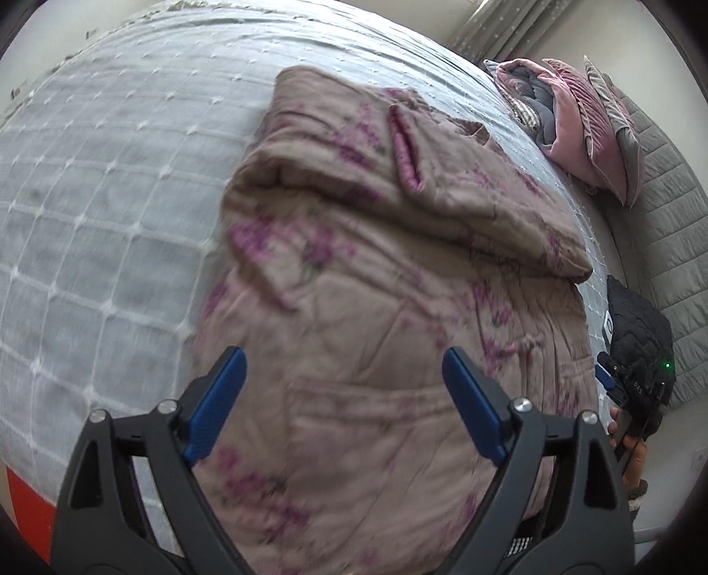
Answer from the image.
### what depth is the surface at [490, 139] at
0.411 metres

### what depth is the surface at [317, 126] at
0.207 metres

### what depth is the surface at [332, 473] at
0.134 metres

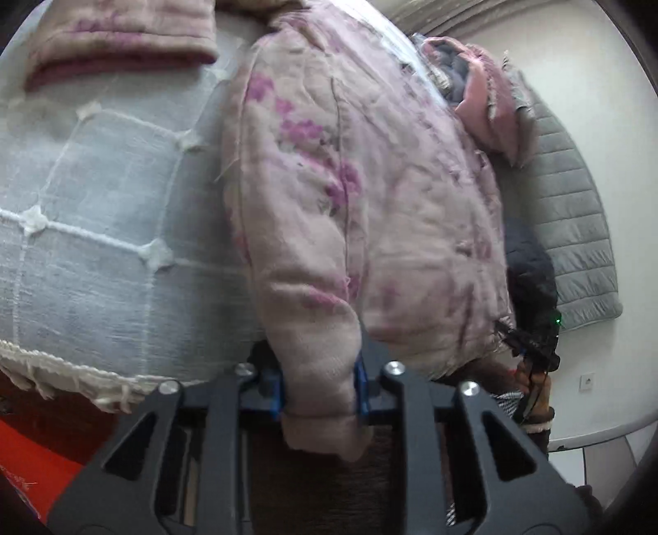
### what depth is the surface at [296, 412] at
0.083 metres

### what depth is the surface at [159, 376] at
0.095 metres

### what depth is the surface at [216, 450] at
0.045 metres

